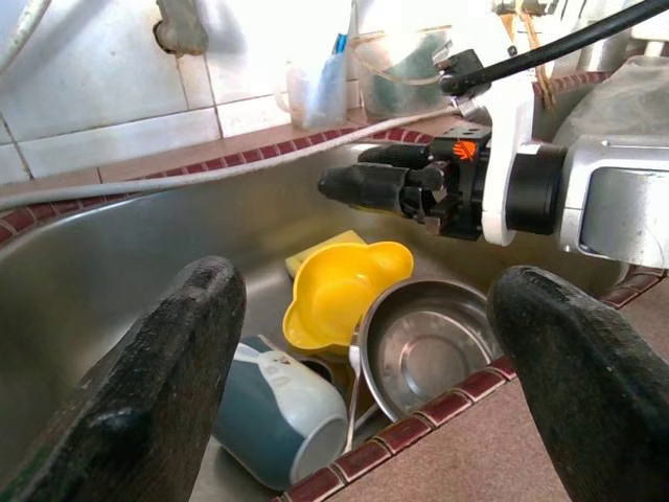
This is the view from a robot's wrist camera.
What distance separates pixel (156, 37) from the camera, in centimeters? Approximately 41.3 cm.
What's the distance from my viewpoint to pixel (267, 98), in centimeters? 49.9 cm from the camera.
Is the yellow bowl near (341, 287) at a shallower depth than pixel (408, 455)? No.
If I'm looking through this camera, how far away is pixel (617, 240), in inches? About 7.6 in.
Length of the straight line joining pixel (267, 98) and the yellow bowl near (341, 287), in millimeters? Close to 246 mm.
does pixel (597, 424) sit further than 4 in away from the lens No.
